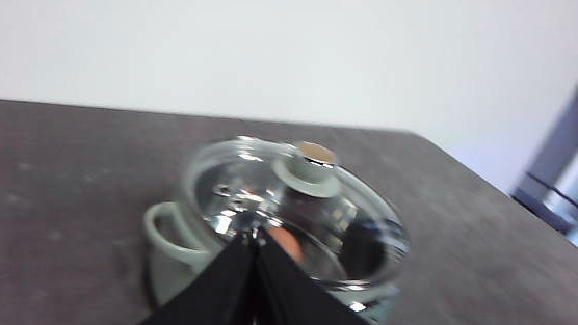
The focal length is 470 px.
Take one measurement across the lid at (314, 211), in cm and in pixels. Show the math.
Physical span ≈ 23.0 cm
Opposite edges: (190, 162), (406, 248)
Span in the image = √((406 - 190)² + (248 - 162)²) = 232 px
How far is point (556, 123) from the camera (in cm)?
155.7
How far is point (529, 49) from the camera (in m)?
1.279
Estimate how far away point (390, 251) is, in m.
0.464
